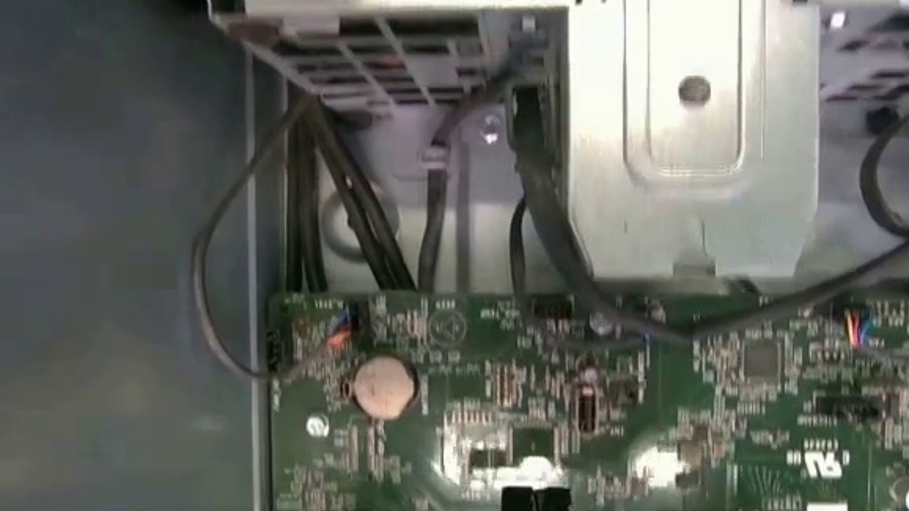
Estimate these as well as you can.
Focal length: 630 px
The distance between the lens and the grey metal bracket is 12.0cm.
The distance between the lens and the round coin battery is 20.1cm.
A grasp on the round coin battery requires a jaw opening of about 2.0cm.
